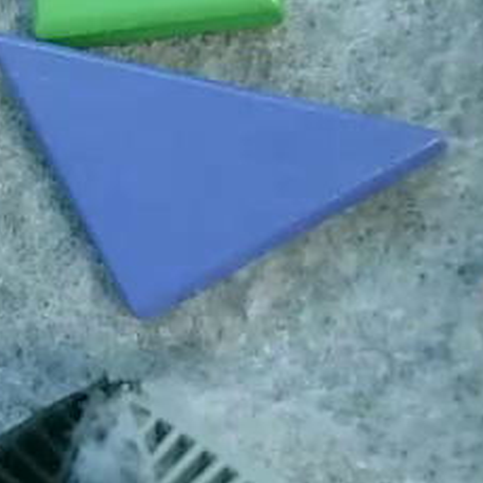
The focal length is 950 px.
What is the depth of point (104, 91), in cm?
13.0
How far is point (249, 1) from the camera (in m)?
0.13
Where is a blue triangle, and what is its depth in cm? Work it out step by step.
Position in the image: (190, 171)
Opposite edges: (169, 307), (219, 83)
Size in pixels = √((219 - 169)² + (307 - 83)²) = 230 px
Actual size ≈ 3.1 cm
Depth = focal length · actual size / size in pixels = 950 · 3.1 / 230 = 12.8 cm
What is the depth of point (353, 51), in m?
0.13
